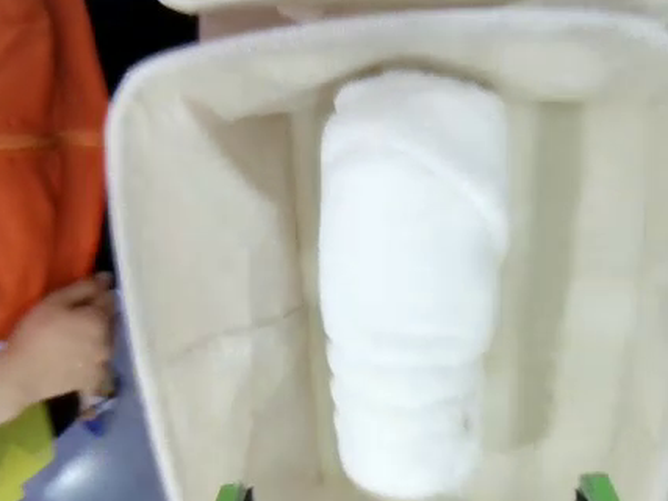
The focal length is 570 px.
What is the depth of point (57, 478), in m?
1.968
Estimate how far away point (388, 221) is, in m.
0.228
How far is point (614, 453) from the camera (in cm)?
31.8
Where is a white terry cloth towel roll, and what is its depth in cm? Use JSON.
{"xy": [413, 241], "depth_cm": 23.0}
